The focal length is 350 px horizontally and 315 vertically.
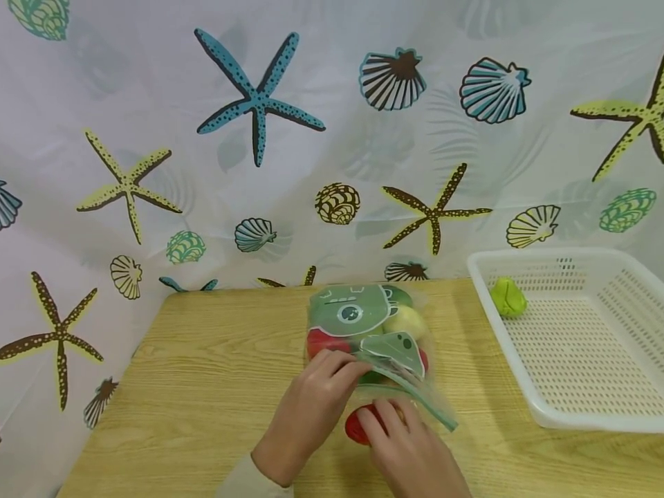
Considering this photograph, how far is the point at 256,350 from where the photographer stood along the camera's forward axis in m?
0.653

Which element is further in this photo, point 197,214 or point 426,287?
point 426,287

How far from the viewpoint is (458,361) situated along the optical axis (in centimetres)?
60.5

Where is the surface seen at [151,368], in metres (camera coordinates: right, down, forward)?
(-0.343, 0.253, 0.631)

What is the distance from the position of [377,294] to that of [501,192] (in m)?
0.293

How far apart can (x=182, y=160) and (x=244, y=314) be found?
14.42 inches

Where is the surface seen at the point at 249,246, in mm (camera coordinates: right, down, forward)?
(-165, -4, 679)

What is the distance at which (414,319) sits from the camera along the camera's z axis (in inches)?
24.16

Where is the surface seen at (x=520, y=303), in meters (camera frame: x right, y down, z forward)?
(0.327, 0.106, 0.642)

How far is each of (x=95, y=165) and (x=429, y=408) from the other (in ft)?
1.997

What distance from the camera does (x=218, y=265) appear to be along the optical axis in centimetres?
74.6

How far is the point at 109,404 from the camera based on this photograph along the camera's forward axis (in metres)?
0.578

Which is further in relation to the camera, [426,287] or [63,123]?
[426,287]

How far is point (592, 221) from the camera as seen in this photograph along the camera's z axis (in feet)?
2.199

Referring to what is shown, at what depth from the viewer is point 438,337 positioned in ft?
2.134

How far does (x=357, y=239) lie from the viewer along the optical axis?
700mm

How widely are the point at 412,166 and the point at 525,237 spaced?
29.2 centimetres

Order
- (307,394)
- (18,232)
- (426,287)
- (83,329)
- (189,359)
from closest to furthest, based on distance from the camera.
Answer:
(307,394) < (18,232) < (83,329) < (189,359) < (426,287)

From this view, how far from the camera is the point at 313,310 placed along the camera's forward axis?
0.656 meters

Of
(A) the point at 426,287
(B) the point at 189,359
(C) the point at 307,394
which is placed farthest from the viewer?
(A) the point at 426,287

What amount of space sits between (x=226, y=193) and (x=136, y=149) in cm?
16.7

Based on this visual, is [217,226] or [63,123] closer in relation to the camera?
[63,123]

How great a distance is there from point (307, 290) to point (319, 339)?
196 mm
